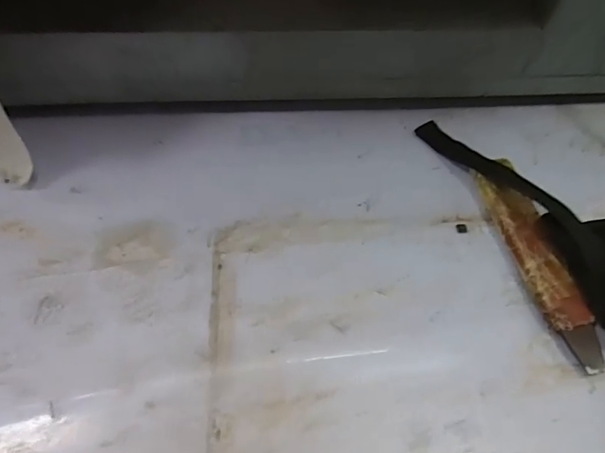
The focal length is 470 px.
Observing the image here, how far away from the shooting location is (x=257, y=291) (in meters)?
0.351

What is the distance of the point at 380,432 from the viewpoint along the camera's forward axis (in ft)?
0.974

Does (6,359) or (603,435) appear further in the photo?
(6,359)

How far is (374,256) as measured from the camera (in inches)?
14.41

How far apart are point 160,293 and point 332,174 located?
0.557 feet

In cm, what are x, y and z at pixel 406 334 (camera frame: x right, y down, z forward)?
(7.3, 7.6, 32.8)

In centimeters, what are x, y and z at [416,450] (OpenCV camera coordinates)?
(7.1, 14.0, 29.1)

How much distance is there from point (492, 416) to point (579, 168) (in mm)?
248

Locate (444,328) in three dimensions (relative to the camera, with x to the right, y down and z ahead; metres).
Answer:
(0.101, 0.073, 0.331)

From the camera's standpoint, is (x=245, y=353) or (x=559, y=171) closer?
(x=245, y=353)

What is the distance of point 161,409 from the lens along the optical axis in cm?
30.8

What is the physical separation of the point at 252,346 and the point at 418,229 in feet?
0.526

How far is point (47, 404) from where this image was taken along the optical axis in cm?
31.0

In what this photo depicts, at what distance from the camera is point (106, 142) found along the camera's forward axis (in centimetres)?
42.4

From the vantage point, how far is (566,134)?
443mm

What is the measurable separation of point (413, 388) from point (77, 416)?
213 mm

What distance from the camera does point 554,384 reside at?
31.2 cm

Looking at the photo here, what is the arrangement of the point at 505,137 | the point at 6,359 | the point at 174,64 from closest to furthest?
the point at 6,359, the point at 174,64, the point at 505,137

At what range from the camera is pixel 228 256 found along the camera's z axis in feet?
1.209

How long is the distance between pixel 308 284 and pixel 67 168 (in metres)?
0.230

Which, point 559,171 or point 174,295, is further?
point 559,171

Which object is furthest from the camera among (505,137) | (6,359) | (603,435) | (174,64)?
(505,137)

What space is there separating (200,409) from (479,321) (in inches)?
7.90
